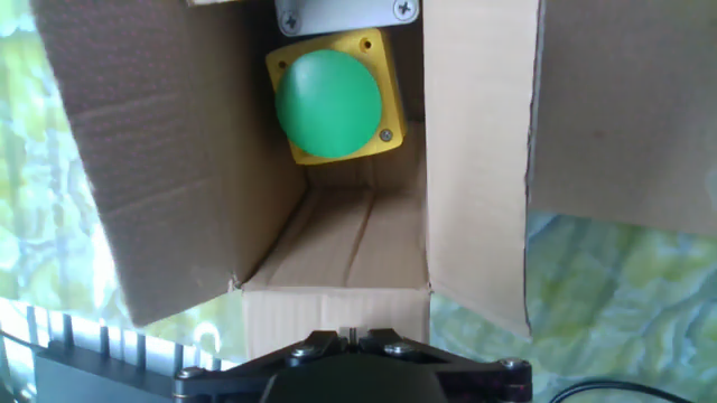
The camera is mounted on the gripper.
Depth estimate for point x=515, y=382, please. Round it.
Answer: I'd say 12 cm.
